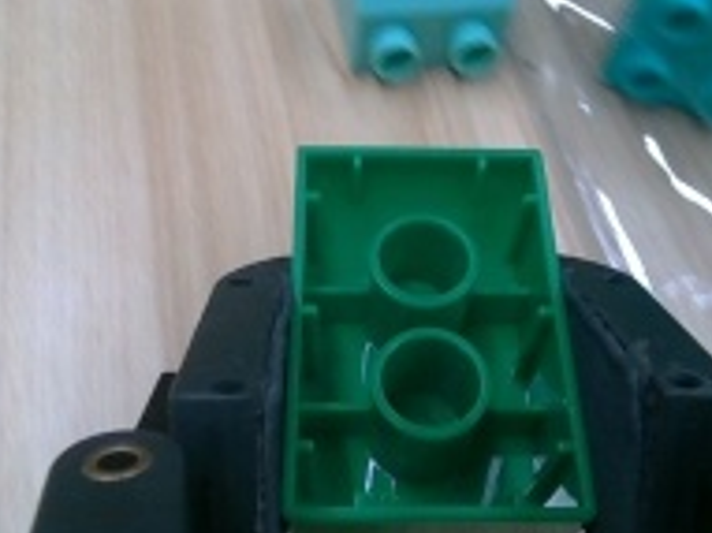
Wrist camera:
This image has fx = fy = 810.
What's the depth to the spot at pixel (370, 102)? I need it in cm. A rough figure will do.
Answer:
Approx. 16 centimetres
Need depth of the spot at pixel (605, 83) from the camera. I need it in cm. A rough figure will do.
Answer:
Approx. 17 centimetres
What's the depth to the spot at pixel (303, 132)? I need it in cm. A rough figure will do.
Answer:
Approx. 16 centimetres
Depth-wise, the spot at pixel (46, 124) or the spot at pixel (203, 400): which comes first?
Answer:
The spot at pixel (203, 400)
